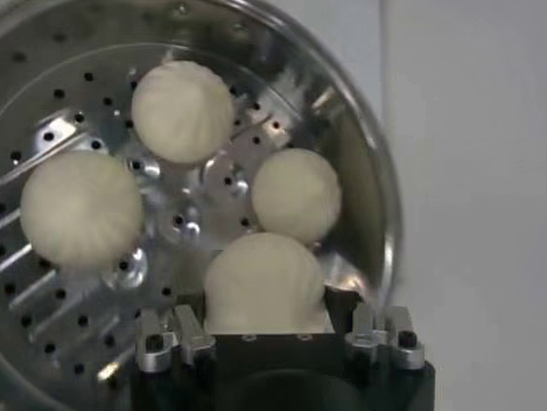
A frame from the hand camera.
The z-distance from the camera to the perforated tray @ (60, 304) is 0.24 m.
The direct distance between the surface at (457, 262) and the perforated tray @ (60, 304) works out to 0.40 m.
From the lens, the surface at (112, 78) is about 0.29 m away.
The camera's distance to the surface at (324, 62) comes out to 0.29 m.
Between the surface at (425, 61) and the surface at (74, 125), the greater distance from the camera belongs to the surface at (425, 61).
